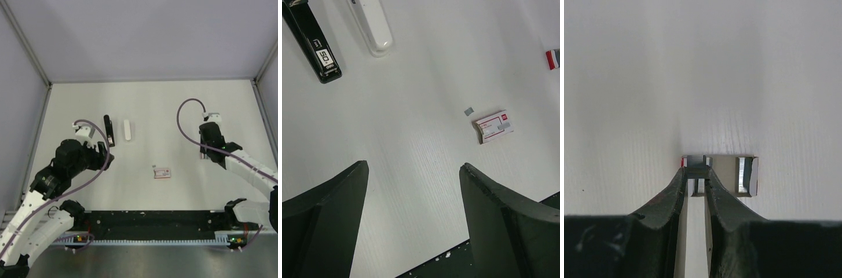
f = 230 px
What is the direct line distance between the stapler near (312, 45) and the spot at (397, 250), in cm? Format: JSON
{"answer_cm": 29.6}
The spot at (468, 28) to the table near (493, 126), how far, in cm? Format: JSON
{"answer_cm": 18.0}
For this image, determine the depth of the table near (493, 126). (Unit: cm) Format: JSON
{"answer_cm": 38.4}
For this photo, is the spot at (419, 251) or the stapler near (312, 45) closer to the camera? Format: JSON
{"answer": "stapler near (312, 45)"}
Verify: the spot at (532, 143) has smaller depth from the camera than the spot at (346, 32). Format: JSON
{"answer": false}
In this image, which is closer: the spot at (397, 250) or the spot at (468, 28)? Format: JSON
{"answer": "spot at (397, 250)"}
Please determine how far apart the spot at (346, 32) and the spot at (456, 41) are. (Unit: cm) Format: JSON
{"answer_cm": 18.1}
